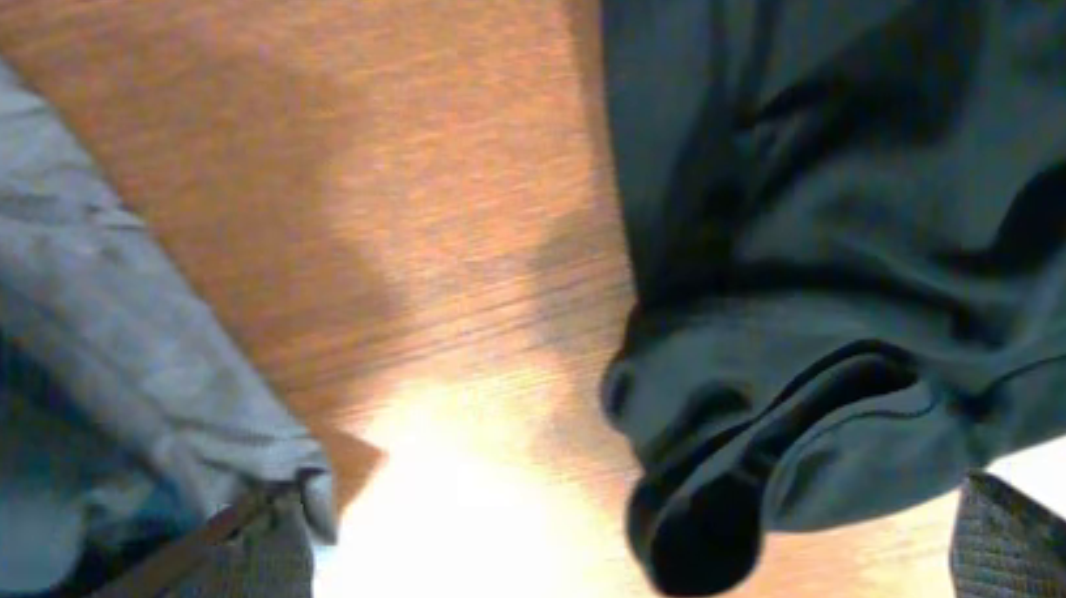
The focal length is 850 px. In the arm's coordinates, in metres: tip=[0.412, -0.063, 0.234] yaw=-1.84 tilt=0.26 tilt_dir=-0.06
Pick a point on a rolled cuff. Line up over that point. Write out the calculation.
Rolled cuff: pixel (753, 471)
Where the gripper would land: (670, 189)
Gap right in the picture: about 0.036 m
Gap up in the picture: about -0.107 m
Picture right, in the arm's axes = (cos(yaw), sin(yaw)) = (cos(-1.84), sin(-1.84)) = (-0.266, -0.964)
Picture up, in the arm's axes = (-sin(yaw), cos(yaw)) = (0.964, -0.266)
Move = gap right * picture right + gap up * picture up = 0.036 * (-0.266, -0.964) + (-0.107) * (0.964, -0.266) = (-0.113, -0.006) m
Goal = tip + move = (0.412, -0.063) + (-0.113, -0.006) = (0.299, -0.069) m
Distance to move = sqrt((-0.113)^2 + (-0.006)^2) = 0.113 m
Lined up before the move (within 0.02 m)? 0.113 >= 0.02, so no
